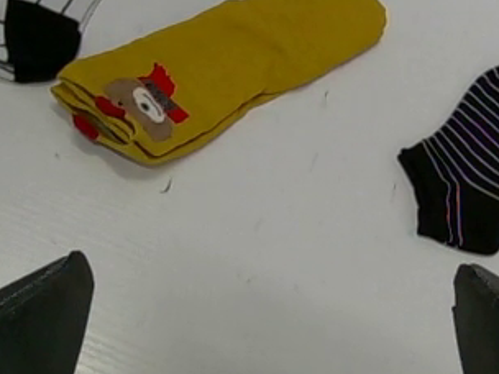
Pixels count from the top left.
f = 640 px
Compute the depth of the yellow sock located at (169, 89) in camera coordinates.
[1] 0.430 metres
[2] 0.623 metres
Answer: [1] 0.430 metres
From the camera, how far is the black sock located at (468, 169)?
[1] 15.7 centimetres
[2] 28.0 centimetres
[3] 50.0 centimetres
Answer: [3] 50.0 centimetres
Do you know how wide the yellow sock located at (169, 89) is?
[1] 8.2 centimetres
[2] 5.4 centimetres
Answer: [1] 8.2 centimetres
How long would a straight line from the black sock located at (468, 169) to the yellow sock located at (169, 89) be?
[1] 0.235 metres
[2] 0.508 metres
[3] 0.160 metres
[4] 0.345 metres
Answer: [1] 0.235 metres
